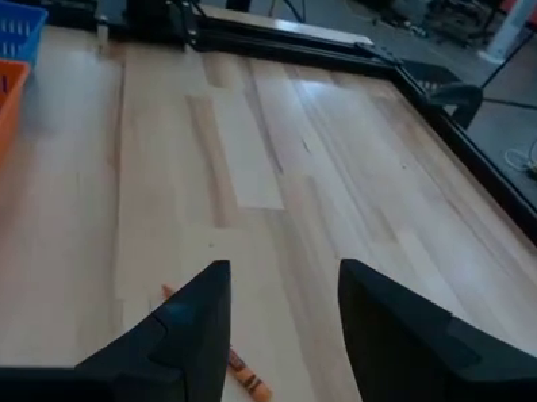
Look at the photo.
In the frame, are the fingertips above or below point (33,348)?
The fingertips appear above point (33,348) in the frame.
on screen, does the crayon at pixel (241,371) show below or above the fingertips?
In the frame, the crayon at pixel (241,371) is below the fingertips.
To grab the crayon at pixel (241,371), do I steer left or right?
My answer: left.
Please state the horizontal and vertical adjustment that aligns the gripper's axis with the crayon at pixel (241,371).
Move the gripper 1.0 cm left and 11.9 cm down.
